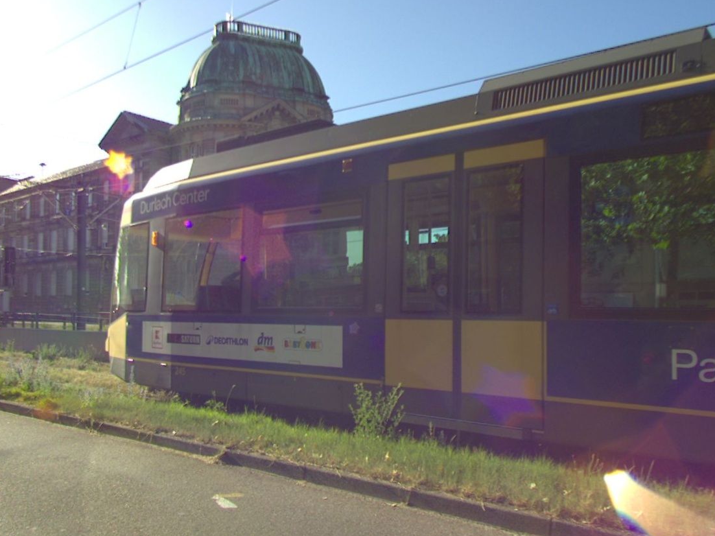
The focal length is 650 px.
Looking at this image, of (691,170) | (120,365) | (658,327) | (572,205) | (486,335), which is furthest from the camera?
(120,365)

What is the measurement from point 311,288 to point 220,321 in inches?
45.5

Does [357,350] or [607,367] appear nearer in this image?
[607,367]

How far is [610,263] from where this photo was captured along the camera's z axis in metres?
5.19

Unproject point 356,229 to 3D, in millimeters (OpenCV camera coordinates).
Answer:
(-22, -384, 6757)

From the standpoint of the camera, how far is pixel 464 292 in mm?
5815

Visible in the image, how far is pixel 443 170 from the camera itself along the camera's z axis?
20.2 ft

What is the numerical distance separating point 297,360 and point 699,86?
426cm

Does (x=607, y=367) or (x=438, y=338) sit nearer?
(x=607, y=367)

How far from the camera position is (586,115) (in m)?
5.33

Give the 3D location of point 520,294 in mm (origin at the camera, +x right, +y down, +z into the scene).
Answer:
(1344, 217, 5543)

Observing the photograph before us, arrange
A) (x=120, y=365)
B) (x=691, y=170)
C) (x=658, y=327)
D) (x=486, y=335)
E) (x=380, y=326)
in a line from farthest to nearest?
1. (x=120, y=365)
2. (x=691, y=170)
3. (x=380, y=326)
4. (x=486, y=335)
5. (x=658, y=327)

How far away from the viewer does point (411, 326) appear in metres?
6.11

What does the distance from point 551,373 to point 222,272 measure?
13.5 feet

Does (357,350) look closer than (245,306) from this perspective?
Yes

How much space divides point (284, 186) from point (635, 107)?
3562mm

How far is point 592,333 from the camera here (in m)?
5.14

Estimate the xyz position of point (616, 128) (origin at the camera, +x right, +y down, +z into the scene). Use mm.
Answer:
(1983, -1040, 5228)

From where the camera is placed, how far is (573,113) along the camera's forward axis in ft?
17.7

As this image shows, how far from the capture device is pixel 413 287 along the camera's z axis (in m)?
6.07

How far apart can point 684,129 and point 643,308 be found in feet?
4.22

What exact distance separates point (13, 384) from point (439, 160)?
791 centimetres

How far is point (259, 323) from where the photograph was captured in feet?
23.8
